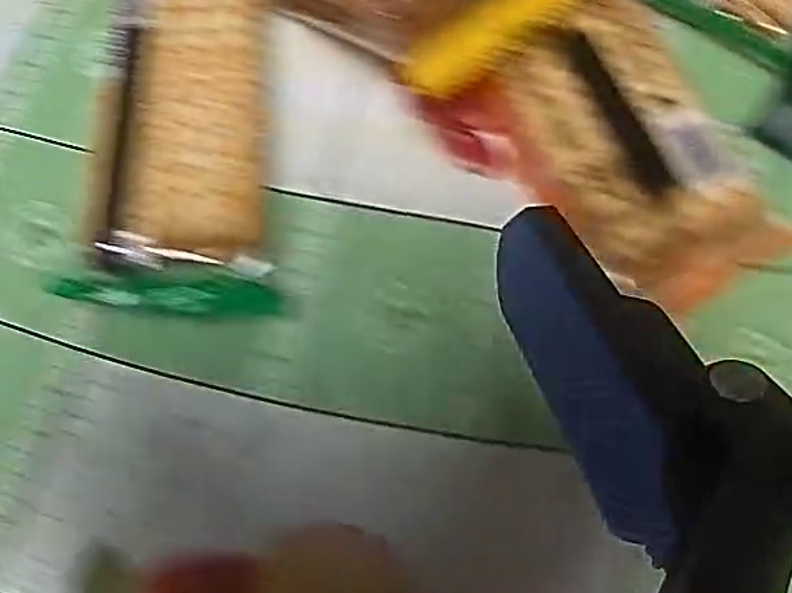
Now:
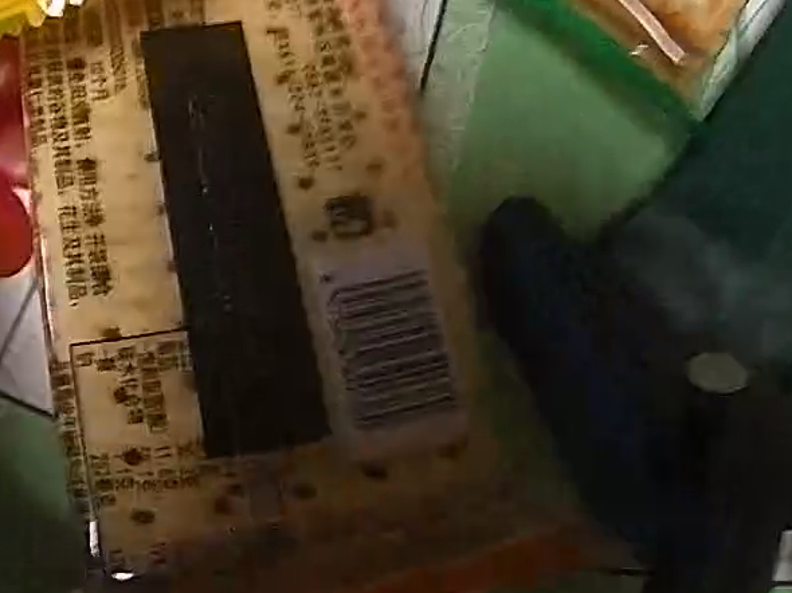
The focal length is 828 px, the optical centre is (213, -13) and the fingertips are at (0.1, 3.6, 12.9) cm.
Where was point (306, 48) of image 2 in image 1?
[616, 37]
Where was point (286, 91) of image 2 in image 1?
[613, 56]
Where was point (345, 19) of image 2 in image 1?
[630, 23]
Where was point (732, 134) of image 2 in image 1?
out of view
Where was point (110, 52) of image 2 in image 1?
[535, 47]
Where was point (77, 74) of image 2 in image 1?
[524, 59]
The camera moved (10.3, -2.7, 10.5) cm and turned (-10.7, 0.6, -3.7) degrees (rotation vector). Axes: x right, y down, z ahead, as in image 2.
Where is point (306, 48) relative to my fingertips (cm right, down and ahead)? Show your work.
Match in image 1: (616, 37)
Lens distortion: too large to triangulate
Estimated depth ~ 11.4 cm
Right of the camera = (x - centre x) * depth / focal length = (306 - 213) * 11.4 / 828 = 1.3 cm
Down from the camera = (y - centre y) * depth / focal length = (48 - (-13)) * 11.4 / 828 = 0.8 cm
Offset = (right, down, depth) - fingertips = (1.3, 0.8, 11.4) - (0.1, 3.6, 12.9) = (1.2, -2.8, -1.5) cm
Would the fingertips close on that exact spot? no
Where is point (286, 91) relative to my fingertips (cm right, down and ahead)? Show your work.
Match in image 1: (613, 56)
Lens distortion: too large to triangulate
Estimated depth ~ 11.1 cm
Right of the camera = (x - centre x) * depth / focal length = (286 - 213) * 11.1 / 828 = 1.0 cm
Down from the camera = (y - centre y) * depth / focal length = (91 - (-13)) * 11.1 / 828 = 1.4 cm
Offset = (right, down, depth) - fingertips = (1.0, 1.4, 11.1) - (0.1, 3.6, 12.9) = (0.9, -2.2, -1.8) cm
Would the fingertips close on that exact spot? no
